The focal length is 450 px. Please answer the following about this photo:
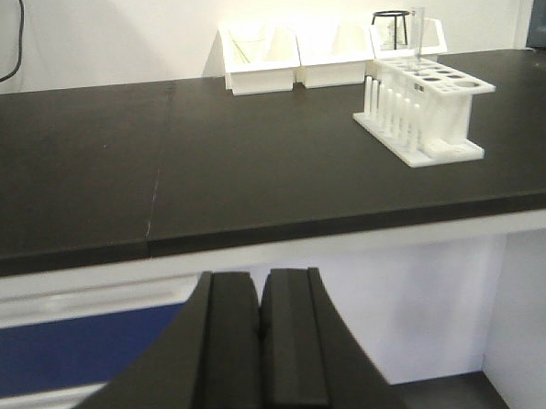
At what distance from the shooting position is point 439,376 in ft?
3.990

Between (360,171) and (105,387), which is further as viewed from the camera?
(360,171)

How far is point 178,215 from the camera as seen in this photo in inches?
20.11

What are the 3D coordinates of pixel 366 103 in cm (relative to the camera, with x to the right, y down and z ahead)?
(15.6, -16.9, 75.3)

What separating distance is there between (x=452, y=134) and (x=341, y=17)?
0.631m

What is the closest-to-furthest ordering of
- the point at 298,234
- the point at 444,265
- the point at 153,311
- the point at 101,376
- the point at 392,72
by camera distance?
the point at 298,234 → the point at 153,311 → the point at 101,376 → the point at 392,72 → the point at 444,265

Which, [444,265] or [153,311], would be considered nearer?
[153,311]

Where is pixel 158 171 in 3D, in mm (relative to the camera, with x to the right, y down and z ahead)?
(-159, -47, 622)

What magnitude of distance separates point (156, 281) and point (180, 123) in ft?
1.236

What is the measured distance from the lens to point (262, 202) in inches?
20.78

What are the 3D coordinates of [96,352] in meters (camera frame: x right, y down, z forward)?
(-0.213, 0.179, 0.548)

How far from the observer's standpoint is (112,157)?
676 mm

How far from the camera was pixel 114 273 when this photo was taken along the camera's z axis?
48.2 centimetres

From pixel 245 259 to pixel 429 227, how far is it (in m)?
0.209

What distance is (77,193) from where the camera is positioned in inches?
22.62

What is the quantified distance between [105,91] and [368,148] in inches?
26.99

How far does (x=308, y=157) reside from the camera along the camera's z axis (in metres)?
0.638

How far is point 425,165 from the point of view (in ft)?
1.940

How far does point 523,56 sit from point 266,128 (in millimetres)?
759

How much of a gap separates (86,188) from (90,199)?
0.035m

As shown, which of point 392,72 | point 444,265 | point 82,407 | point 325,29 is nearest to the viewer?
point 82,407

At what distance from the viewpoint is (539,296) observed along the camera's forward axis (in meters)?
0.954

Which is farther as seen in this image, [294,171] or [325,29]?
[325,29]
